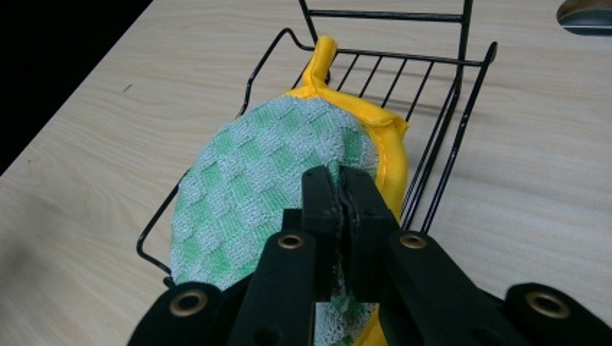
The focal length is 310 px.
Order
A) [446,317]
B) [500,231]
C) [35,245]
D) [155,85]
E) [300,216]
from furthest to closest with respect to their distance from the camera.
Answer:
[155,85] → [35,245] → [500,231] → [300,216] → [446,317]

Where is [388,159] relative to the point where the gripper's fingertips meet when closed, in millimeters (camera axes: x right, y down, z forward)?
(26, -12, 19)

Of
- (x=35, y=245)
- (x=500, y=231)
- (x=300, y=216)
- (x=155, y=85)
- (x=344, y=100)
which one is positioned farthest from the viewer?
(x=155, y=85)

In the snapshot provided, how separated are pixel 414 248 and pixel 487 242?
0.127 meters

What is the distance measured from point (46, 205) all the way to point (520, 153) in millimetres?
432

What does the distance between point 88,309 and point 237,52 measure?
275mm

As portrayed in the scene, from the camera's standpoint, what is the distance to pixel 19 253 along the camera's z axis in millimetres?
310

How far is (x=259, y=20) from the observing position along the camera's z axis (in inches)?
14.02

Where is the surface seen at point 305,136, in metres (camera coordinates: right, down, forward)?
(0.000, -0.015, 0.128)

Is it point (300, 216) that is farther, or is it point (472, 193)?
point (472, 193)

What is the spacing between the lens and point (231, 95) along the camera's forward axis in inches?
12.16

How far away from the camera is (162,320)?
2.08 inches

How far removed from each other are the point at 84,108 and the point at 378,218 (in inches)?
17.96

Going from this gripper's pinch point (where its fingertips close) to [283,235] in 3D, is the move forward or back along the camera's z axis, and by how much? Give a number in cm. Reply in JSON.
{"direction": "back", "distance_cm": 3.9}

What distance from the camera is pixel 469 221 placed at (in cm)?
17.8

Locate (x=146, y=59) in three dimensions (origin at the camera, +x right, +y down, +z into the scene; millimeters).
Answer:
(-207, -147, 407)

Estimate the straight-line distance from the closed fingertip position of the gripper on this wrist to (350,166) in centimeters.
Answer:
1.2

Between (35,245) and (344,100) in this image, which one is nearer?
(344,100)

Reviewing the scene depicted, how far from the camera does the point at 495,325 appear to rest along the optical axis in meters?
0.049

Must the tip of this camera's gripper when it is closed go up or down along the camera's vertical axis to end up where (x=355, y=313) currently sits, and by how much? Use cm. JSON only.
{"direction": "down", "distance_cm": 3.5}

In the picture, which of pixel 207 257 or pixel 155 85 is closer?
pixel 207 257

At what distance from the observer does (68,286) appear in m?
0.265

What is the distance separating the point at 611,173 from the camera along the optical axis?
0.542 feet

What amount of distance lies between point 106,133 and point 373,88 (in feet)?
0.995

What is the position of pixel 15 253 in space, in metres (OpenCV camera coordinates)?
(-0.290, 0.081, 0.312)

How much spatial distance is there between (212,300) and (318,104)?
0.094 metres

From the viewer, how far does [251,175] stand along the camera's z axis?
132mm
